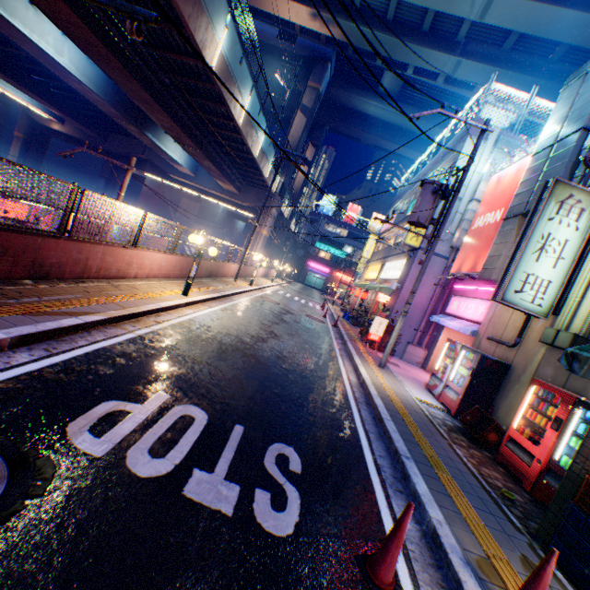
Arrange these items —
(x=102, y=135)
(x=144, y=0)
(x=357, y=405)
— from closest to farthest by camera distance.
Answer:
(x=357, y=405) < (x=144, y=0) < (x=102, y=135)

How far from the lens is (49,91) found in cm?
2620

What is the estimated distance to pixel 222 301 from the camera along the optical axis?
1307cm

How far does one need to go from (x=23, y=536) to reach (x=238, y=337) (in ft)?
22.1

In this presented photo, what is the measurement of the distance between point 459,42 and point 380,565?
3369 centimetres

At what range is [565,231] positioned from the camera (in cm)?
754

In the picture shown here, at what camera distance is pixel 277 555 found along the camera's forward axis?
9.15ft

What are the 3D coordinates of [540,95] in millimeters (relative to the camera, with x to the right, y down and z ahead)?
(20248, -16449, 24312)

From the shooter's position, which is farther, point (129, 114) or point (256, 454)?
point (129, 114)

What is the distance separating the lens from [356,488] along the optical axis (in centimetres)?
420

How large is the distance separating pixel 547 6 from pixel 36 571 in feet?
101

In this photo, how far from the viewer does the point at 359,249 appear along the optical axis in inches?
2554

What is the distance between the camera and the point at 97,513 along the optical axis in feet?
8.28

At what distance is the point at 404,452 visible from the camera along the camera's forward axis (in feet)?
17.6

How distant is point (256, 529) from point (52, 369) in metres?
3.50

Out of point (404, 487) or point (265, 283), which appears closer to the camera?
point (404, 487)

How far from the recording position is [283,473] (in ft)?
12.8

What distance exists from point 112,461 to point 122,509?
1.95 feet

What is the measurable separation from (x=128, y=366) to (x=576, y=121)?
14.2 metres

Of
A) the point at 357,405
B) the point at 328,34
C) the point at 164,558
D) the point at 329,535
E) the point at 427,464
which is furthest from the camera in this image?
the point at 328,34

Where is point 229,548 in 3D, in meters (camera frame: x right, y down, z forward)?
(-0.60, 2.30, 2.68)

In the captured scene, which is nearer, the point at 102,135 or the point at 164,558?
the point at 164,558

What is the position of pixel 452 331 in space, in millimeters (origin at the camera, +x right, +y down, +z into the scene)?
(7888, 1827, 14805)
